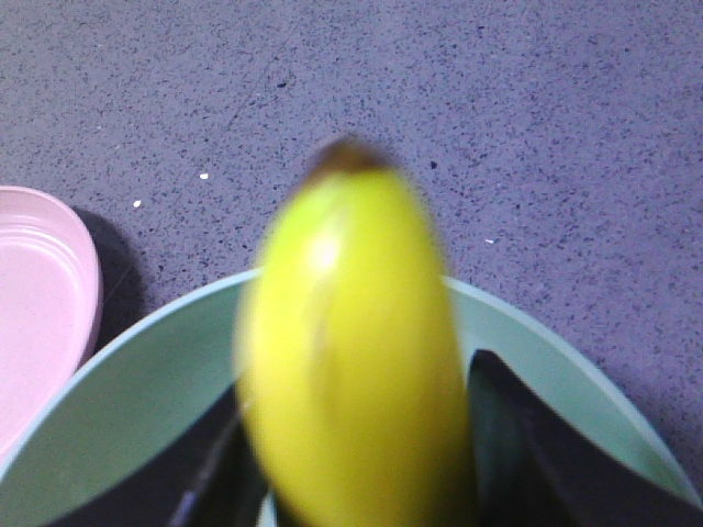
distance from camera to the spot at pixel (289, 367): 0.084 m
straight-line distance the spot at pixel (289, 367) to the spot at pixel (668, 89): 0.317 m
distance between the spot at pixel (20, 137) and the spot at pixel (223, 236): 0.196 m
the spot at pixel (668, 89) depth: 0.312 m
distant one of the spot at pixel (42, 466), the spot at pixel (11, 332): the spot at pixel (11, 332)
